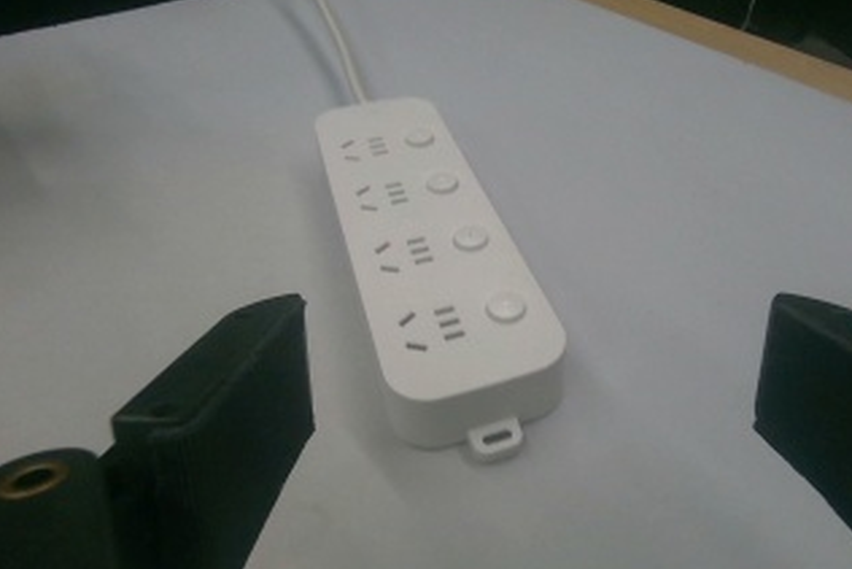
[request] Width of the power strip at (467, 330) please.
(A) 22 mm
(B) 113 mm
(C) 66 mm
(D) 38 mm
[reply] (C)
[request] Tell me how far into the scene the power strip at (467, 330) sits, measured from the camera.
(A) 362 mm
(B) 212 mm
[reply] (B)
